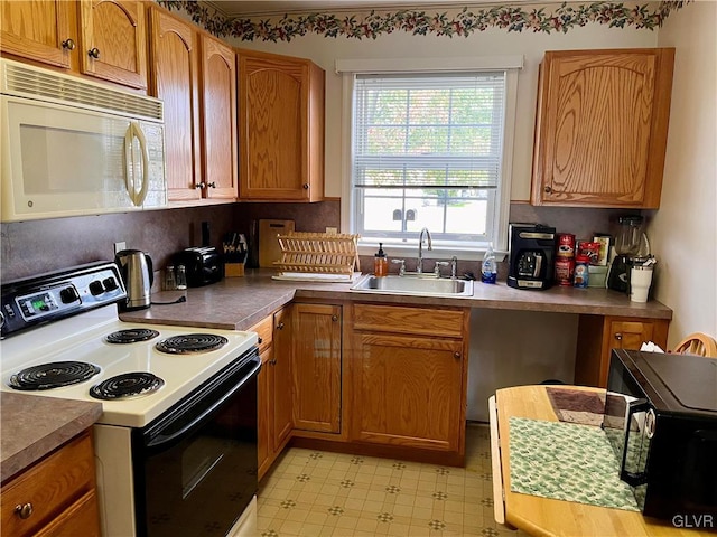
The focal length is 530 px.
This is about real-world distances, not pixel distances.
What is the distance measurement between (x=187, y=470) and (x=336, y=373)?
127 centimetres

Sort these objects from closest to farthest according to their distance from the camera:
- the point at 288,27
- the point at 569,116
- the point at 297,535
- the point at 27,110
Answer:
the point at 27,110 < the point at 297,535 < the point at 569,116 < the point at 288,27

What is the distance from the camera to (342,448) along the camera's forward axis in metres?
2.93

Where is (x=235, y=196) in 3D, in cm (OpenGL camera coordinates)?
(-67, 39, -289)

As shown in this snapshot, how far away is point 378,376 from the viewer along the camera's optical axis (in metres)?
2.76

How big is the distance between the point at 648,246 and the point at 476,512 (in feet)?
5.36

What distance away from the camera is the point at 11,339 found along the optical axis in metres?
1.66

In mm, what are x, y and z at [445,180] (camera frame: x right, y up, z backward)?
(518, 525, -3172)

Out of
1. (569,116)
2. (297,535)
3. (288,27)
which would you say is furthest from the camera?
(288,27)

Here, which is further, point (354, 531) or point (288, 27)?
point (288, 27)

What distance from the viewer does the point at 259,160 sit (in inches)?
115

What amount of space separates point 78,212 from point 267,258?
6.00 ft

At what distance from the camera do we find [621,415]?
1.24 meters

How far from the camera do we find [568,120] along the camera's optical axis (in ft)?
8.90

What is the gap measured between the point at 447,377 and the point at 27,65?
214 cm

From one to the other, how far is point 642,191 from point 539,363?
112cm

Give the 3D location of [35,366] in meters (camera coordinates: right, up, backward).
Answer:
(-0.99, -0.30, -1.63)

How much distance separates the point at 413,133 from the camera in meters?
3.17

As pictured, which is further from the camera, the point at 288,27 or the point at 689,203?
the point at 288,27

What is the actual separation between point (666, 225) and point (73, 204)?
8.44ft

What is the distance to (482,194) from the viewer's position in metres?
3.15

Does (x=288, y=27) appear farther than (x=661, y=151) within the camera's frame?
Yes

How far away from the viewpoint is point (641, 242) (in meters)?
2.87
